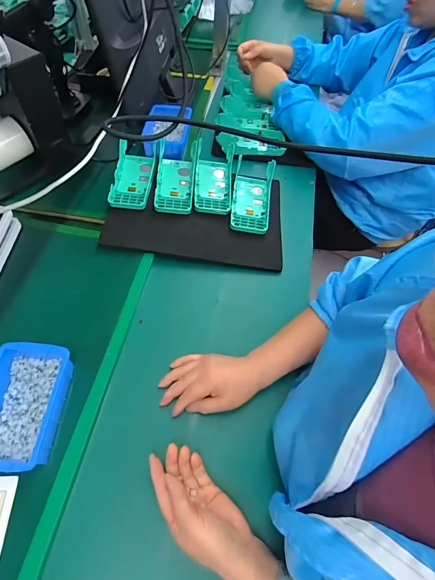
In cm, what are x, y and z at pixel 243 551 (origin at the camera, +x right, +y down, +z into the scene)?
(2.6, 27.3, 35.5)

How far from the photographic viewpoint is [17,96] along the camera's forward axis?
533 millimetres

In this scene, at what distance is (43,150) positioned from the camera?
2.060 feet

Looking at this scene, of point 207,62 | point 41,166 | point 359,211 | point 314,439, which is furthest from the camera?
point 207,62

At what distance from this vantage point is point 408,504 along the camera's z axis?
0.225 m

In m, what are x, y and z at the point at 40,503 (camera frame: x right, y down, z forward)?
(-0.228, 0.272, 0.410)

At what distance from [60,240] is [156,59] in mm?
488

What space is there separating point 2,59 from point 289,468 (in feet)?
2.220

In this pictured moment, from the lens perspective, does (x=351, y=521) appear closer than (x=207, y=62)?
Yes

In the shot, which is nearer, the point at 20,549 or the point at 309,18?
the point at 20,549

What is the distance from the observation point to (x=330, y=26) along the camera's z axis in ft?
4.387

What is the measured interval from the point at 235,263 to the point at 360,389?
1.124 feet

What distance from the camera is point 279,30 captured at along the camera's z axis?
127.4 cm

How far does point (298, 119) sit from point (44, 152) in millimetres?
561

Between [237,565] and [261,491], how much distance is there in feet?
0.350

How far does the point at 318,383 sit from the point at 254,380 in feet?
0.353

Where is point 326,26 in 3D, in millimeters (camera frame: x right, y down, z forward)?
(453, -1109, 1324)

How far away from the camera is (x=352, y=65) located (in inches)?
36.28

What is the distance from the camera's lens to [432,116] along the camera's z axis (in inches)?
26.28

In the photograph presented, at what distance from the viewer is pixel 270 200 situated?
2.231 feet

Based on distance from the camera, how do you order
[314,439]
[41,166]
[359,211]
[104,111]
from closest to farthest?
[314,439] → [41,166] → [104,111] → [359,211]

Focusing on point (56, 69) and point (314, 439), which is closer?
point (314, 439)

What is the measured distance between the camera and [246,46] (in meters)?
0.838
